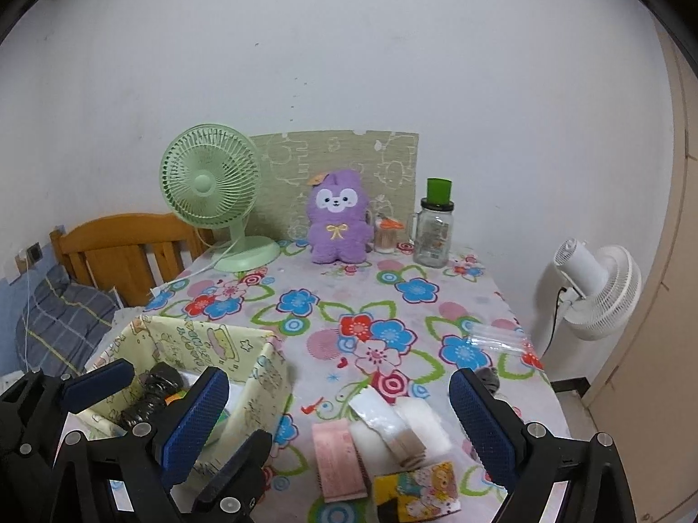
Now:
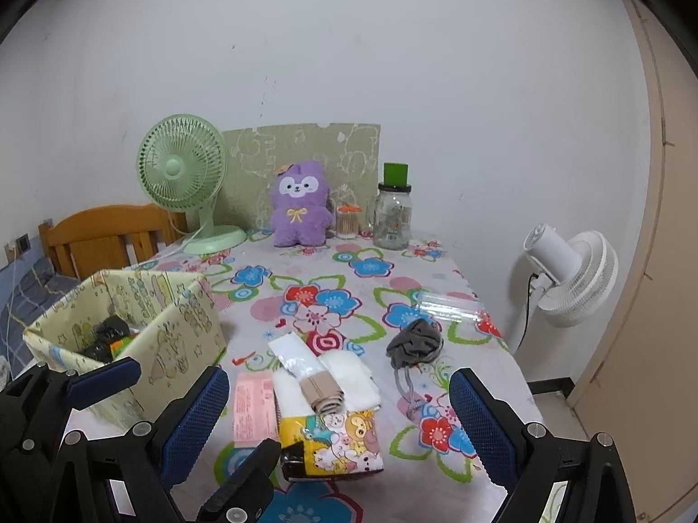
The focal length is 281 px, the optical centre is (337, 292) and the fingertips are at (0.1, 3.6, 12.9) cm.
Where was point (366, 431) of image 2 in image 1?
[448, 482]
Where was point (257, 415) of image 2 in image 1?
[342, 470]
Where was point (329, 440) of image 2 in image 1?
[418, 493]
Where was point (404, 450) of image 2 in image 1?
[471, 488]
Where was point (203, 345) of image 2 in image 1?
[277, 404]
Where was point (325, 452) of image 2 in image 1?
[415, 503]
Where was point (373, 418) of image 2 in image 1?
[452, 469]
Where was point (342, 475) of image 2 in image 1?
[428, 518]
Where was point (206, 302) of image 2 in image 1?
[277, 360]
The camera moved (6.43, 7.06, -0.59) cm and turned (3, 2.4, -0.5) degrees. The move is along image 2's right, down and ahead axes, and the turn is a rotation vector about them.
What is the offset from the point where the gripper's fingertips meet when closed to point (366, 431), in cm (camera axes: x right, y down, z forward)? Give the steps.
In image 1: (448, 482)
Lens distortion: too large to triangulate
Estimated depth ≈ 18.6 cm
Right of the camera ≈ 2.1 cm
Down from the camera ≈ 10.2 cm
Offset = (right, down, depth) − fingertips = (2.1, 10.2, 18.6) − (0.1, 3.6, 12.9) = (2.0, 6.6, 5.7) cm
If I closed now, would that point be between the fingertips? no
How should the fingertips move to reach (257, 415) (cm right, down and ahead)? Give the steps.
In image 1: (342, 470)
Lens distortion: too large to triangulate
Estimated depth ≈ 22.3 cm
Right of the camera ≈ -7.1 cm
Down from the camera ≈ 10.9 cm
Offset = (right, down, depth) − fingertips = (-7.1, 10.9, 22.3) − (0.1, 3.6, 12.9) = (-7.2, 7.3, 9.4) cm
If I closed now, would that point be between the fingertips? no
